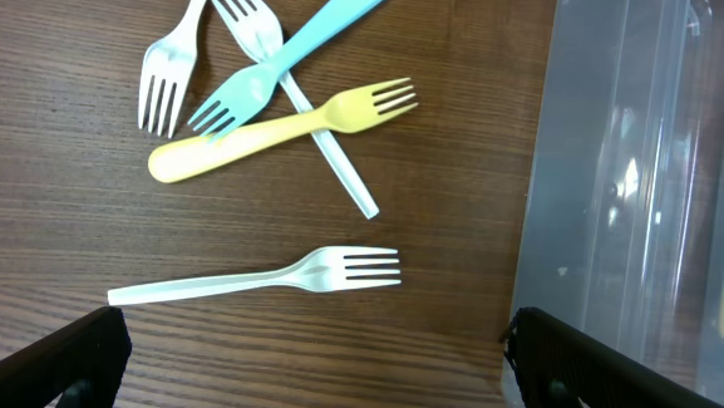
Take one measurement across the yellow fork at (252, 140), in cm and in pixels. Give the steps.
Physical span ≈ 16.3 cm
Endpoints: (151, 170), (413, 93)
Apparent span = √((413 − 151)² + (170 − 93)²) = 273 px
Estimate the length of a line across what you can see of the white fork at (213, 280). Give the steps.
Physical span ≈ 16.9 cm
Endpoints: (110, 291), (398, 262)
Apparent span = √((398 − 110)² + (291 − 262)²) = 289 px
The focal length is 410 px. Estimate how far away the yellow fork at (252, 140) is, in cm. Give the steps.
Depth = focal length × physical span ÷ apparent span = 410 × 16.3 ÷ 273 = 24.5 cm
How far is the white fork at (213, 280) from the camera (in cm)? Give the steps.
Depth = focal length × physical span ÷ apparent span = 410 × 16.9 ÷ 289 = 24.0 cm
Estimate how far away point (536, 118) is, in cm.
26.2
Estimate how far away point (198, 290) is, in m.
0.235
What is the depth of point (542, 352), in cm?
8.3
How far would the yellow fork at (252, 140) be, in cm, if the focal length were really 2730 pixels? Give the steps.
Depth = focal length × physical span ÷ apparent span = 2730 × 16.3 ÷ 273 = 163.0 cm
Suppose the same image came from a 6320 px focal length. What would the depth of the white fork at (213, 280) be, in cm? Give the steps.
Depth = focal length × physical span ÷ apparent span = 6320 × 16.9 ÷ 289 = 369.6 cm
